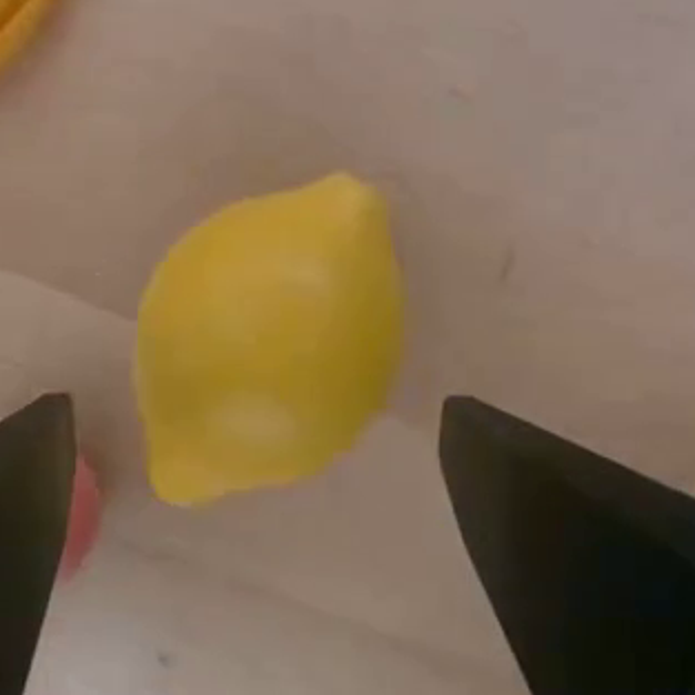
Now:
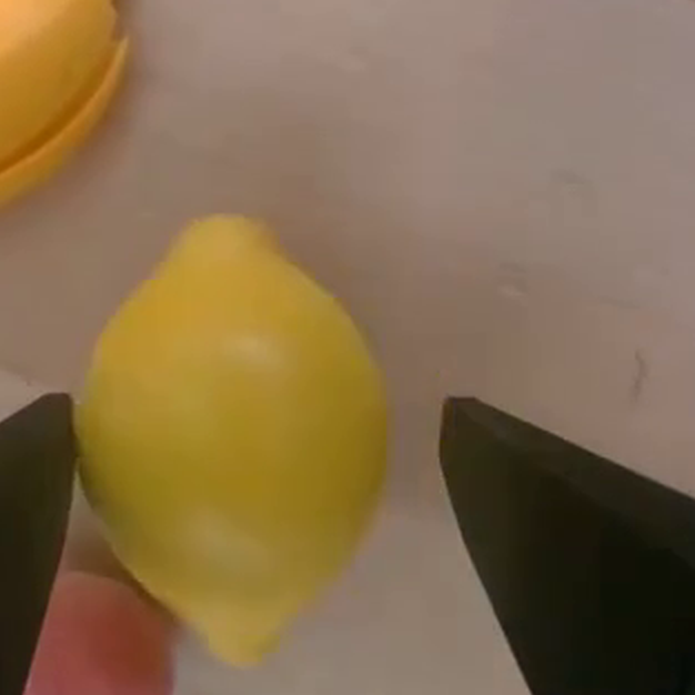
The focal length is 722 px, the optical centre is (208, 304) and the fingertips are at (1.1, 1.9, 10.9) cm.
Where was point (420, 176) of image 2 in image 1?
[327, 84]
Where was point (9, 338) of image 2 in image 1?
out of view
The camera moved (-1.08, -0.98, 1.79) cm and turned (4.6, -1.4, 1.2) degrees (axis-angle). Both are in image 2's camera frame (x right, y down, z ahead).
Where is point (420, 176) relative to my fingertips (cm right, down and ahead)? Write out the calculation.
Match in image 1: (327, 84)
Lens distortion: small
With the camera's turn undone = (327, 84) rotated by (-4.6, 1.4, -1.2) degrees = (339, 143)
Shift in x = 339 - 420 = -81 px
Pixels from centre = 339 - 208 = 131 px
Depth = (focal length * move right - pixels from centre * move ahead) / shift = (722 * (-1.08) - 131 * 1.79) / (-81) = (-779.76 - 234.49) / (-81) = -1014.25 / (-81) = 12.5 cm
Right of the camera = (x - centre x) * depth / focal length = (420 - 208) * 12.5 / 722 = 3.7 cm
Down from the camera = (y - centre y) * depth / focal length = (176 - 304) * 12.5 / 722 = -2.2 cm
Offset = (right, down, depth) - fingertips = (3.7, -2.2, 12.5) - (1.1, 1.9, 10.9) = (2.6, -4.1, 1.6) cm
Is that point where the fingertips would close? no
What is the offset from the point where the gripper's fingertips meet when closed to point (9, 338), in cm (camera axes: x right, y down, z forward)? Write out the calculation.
Match in image 1: out of view, so can't triangulate
Depth by eye: about 12.9 cm
Right of the camera = (x - centre x) * depth / focal length = (9 - 208) * 12.9 / 722 = -3.6 cm
Down from the camera = (y - centre y) * depth / focal length = (338 - 304) * 12.9 / 722 = 0.6 cm
Offset = (right, down, depth) - fingertips = (-3.6, 0.6, 12.9) - (1.1, 1.9, 10.9) = (-4.7, -1.3, 2.0) cm
Is that point where the fingertips would close? no
